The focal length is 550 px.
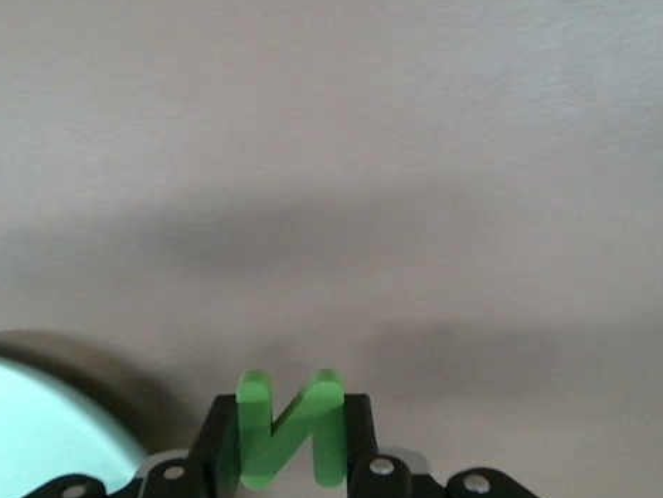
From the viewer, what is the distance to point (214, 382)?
22.2 cm

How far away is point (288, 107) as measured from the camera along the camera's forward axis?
19.7 cm

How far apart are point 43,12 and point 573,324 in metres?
0.229

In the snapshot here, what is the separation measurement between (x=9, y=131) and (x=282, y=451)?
0.545ft

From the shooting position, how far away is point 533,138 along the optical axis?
7.37 inches

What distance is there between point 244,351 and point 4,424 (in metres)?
0.110

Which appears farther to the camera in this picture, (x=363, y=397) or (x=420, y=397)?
(x=420, y=397)

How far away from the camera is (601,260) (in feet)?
0.630

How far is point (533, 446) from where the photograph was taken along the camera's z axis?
0.684 feet

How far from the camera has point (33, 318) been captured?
22.8 cm

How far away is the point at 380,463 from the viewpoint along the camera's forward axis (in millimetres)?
119

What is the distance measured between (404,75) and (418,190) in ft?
0.133

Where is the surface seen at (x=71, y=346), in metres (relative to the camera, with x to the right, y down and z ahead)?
(-0.108, 0.040, 0.228)

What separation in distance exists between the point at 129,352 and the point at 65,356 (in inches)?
1.15

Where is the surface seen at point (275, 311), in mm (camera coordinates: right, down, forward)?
(-22, 24, 212)

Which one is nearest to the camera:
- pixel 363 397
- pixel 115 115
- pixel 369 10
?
pixel 363 397

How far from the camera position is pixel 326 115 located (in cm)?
19.6

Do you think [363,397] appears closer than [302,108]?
Yes

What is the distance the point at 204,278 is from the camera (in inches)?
8.42

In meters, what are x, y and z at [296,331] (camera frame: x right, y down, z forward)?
(-0.013, 0.031, 0.213)

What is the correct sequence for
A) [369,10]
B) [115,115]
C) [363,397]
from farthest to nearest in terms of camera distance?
[115,115] → [369,10] → [363,397]

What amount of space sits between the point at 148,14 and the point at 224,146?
2.21 inches
